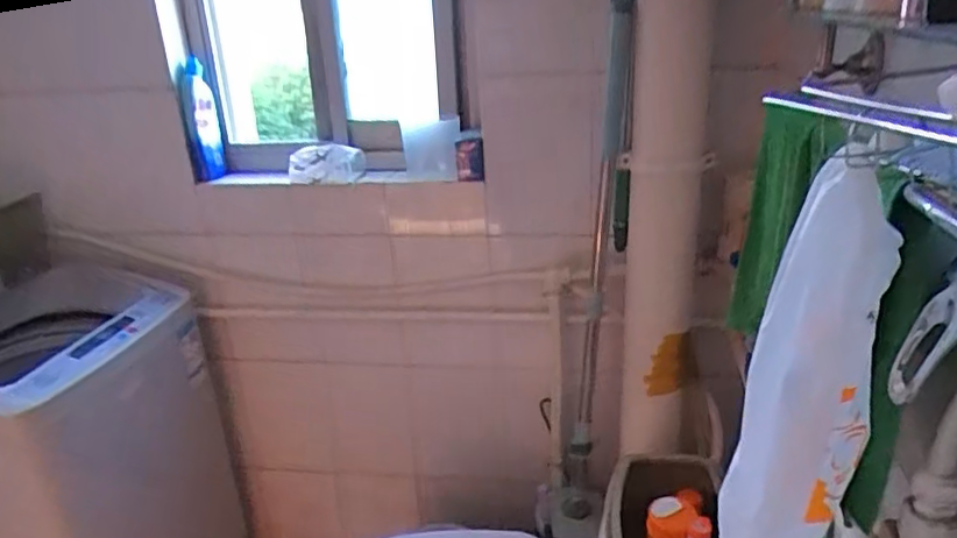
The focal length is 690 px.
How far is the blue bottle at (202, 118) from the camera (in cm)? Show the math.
Edge pixels: (189, 55), (212, 180)
Actual span ≈ 25.6 cm
Span in pixels = √((212 - 189)² + (180 - 55)²) = 127 px
Depth = focal length × actual span / span in pixels = 690 × 25.6 / 127 = 139.1 cm
